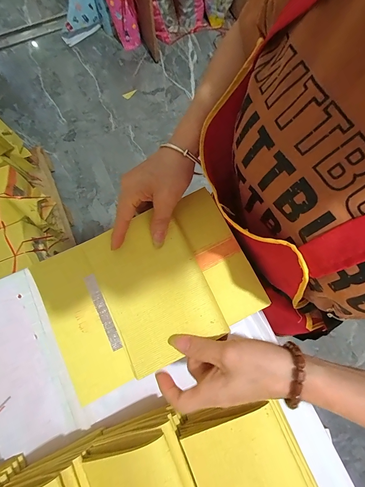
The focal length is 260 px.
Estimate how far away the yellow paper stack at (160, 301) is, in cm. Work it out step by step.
Edge pixels: (54, 335), (240, 246)
Physical size ~ 22.6 cm
Size in the image = sqrt((240 - 54)**2 + (335 - 246)**2) = 206 px
Depth = focal length * physical size / size in the image = 260 * 22.6 / 206 = 28.5 cm
